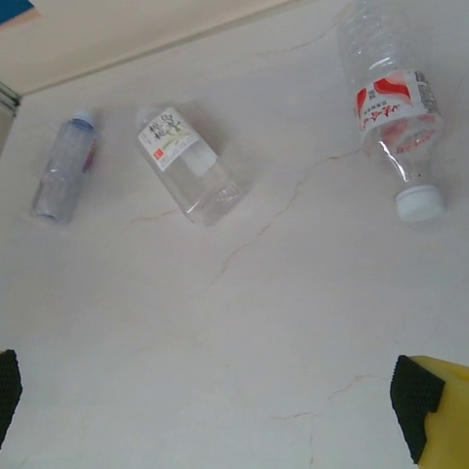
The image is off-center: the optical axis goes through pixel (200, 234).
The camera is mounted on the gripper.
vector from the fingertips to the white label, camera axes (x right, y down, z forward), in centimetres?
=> [-3.9, -14.5, 35.7]
